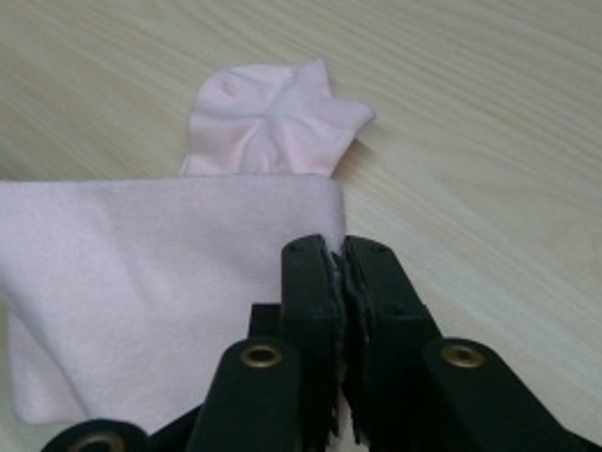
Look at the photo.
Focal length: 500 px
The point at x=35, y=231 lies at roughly 10.5 cm from the camera.
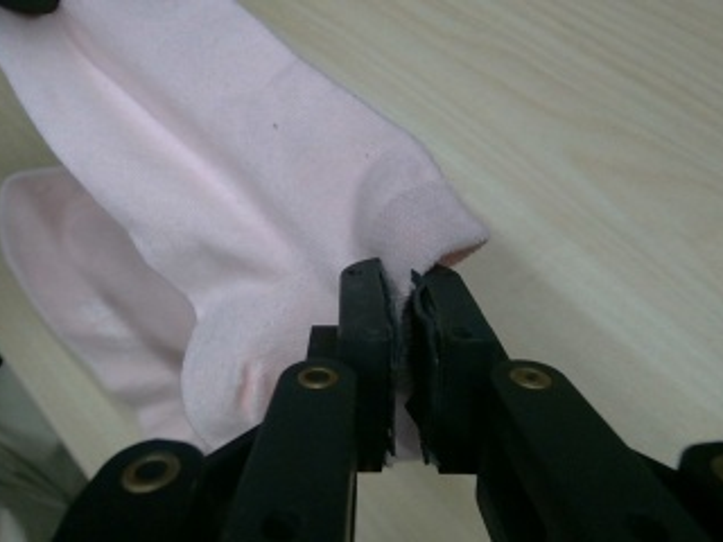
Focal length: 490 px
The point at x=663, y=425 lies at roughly 18.2 cm from the camera.
